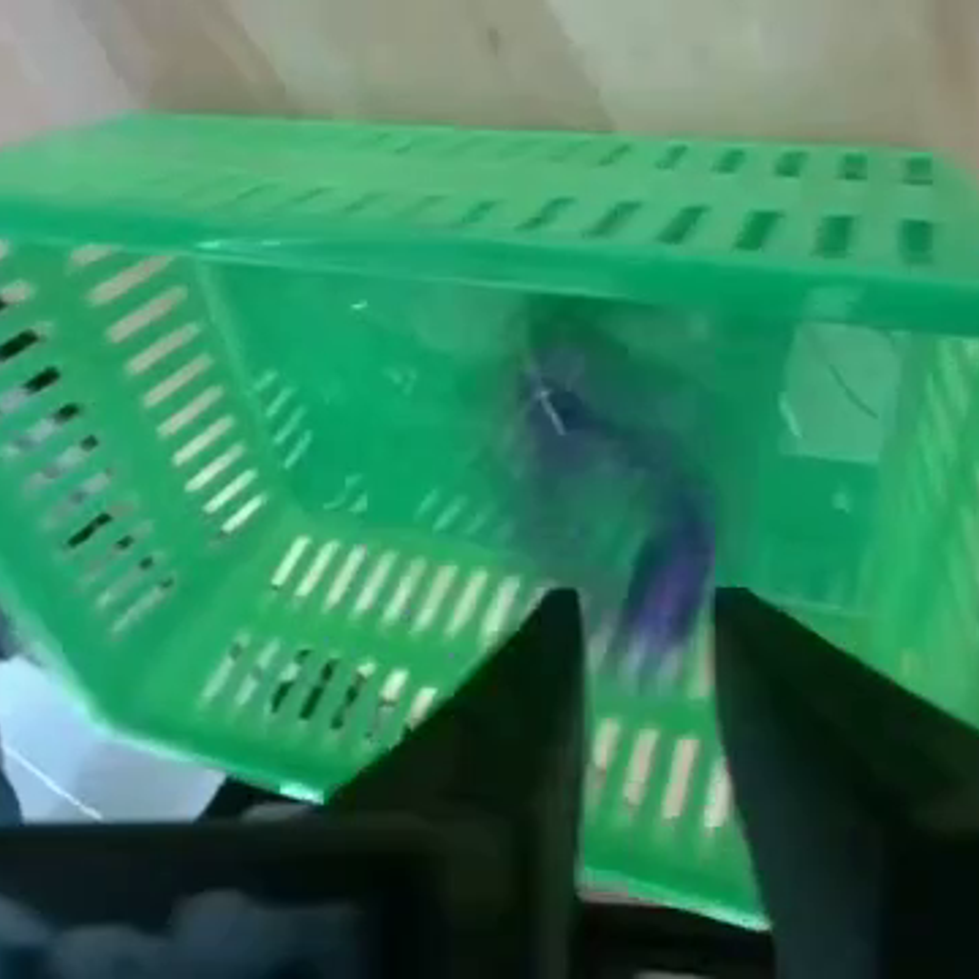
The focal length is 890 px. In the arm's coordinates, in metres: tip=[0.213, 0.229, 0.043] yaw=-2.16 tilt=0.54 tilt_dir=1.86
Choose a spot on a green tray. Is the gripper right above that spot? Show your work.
Green tray: pixel (159, 322)
Spot straight below the gripper: (748, 429)
Error right in the picture ≈ -0.097 m
Error up in the picture ≈ 0.008 m
Picture right, in the arm's axes = (cos(yaw), sin(yaw)) = (cos(-2.16), sin(-2.16)) = (-0.556, -0.831)
Picture up, in the arm's axes = (-sin(yaw), cos(yaw)) = (0.831, -0.556)
Move = error right × picture right + error up × picture up = -0.097 × (-0.556, -0.831) + 0.008 × (0.831, -0.556) = (0.061, 0.076) m
Target = tip + move = (0.213, 0.229) + (0.061, 0.076) = (0.274, 0.305) m
Length of the move = √(0.061² + 0.076²) = 0.097 m
Lined up (within 0.02 m)? 0.097 ≥ 0.02, so no
